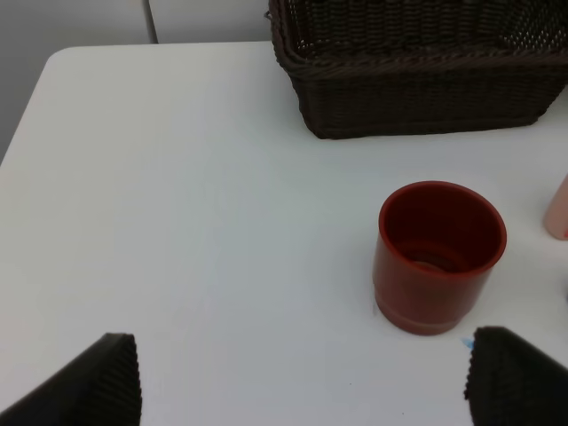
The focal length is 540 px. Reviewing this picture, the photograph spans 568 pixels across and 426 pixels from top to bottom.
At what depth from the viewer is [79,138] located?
1.814 feet

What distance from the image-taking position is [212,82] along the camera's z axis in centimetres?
61.9

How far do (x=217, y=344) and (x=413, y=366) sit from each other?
5.80 inches

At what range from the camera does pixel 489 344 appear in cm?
11.1

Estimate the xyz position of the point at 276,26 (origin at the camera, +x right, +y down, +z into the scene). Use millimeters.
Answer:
(-11, -172, 488)

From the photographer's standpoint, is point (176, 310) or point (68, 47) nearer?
point (176, 310)

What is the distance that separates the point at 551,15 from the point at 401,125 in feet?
0.719

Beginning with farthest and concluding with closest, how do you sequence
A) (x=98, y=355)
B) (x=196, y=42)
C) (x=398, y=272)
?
(x=196, y=42) → (x=398, y=272) → (x=98, y=355)

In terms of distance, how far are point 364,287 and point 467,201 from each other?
109 mm

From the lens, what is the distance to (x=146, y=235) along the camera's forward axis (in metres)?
0.473

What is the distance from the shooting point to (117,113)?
580 millimetres

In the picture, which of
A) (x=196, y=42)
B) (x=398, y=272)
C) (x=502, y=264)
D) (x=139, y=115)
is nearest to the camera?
(x=398, y=272)

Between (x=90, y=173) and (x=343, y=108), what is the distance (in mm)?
251

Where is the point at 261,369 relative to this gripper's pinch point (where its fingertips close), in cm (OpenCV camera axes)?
(-2.4, 8.3, 27.4)

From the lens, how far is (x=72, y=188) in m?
0.508

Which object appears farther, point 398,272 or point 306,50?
point 306,50

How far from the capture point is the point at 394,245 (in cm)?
43.0

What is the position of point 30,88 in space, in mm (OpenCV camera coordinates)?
(-366, -181, 769)

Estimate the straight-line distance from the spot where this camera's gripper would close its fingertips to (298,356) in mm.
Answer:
292

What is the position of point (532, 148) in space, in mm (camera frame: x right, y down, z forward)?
(251, -70, 559)

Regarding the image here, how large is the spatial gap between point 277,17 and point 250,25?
0.213m

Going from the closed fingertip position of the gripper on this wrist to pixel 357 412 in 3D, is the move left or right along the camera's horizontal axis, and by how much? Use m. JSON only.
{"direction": "right", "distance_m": 0.045}

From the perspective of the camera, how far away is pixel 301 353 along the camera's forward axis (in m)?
0.407

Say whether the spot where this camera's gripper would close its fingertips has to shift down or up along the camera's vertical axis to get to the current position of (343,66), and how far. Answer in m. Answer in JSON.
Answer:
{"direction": "up", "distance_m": 0.159}

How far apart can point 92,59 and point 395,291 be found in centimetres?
46.5

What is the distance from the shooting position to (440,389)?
0.395m

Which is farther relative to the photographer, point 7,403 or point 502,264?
point 502,264
